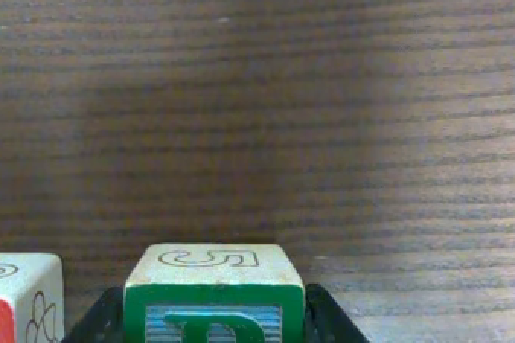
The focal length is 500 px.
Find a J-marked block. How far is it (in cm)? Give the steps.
Pixel: (215, 294)
Edges: (125, 330), (302, 330)
Size in pixels = 302 - 125 = 177 px
Real size ≈ 2.8 cm
Distance from the camera = focal length * real size / size in pixels = 500 * 2.8 / 177 = 7.9 cm
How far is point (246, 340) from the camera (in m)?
0.077
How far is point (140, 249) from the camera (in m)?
0.112
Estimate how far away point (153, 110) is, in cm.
11.2
